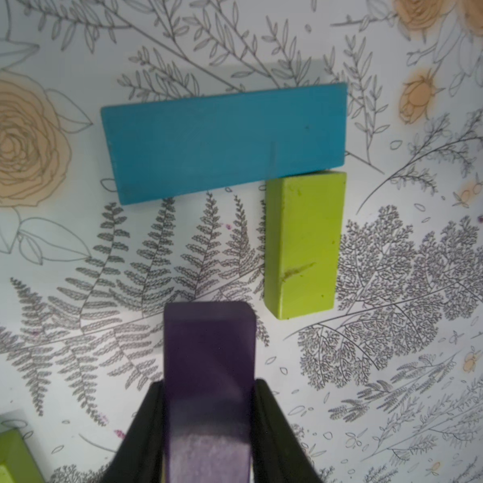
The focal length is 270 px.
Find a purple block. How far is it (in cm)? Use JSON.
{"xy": [209, 329], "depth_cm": 8.2}
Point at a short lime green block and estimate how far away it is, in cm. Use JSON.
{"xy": [306, 200], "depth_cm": 10.9}
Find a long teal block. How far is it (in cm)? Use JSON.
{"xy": [190, 145], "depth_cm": 9.2}
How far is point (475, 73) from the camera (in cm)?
13.3
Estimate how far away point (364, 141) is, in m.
0.126
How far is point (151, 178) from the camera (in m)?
0.091
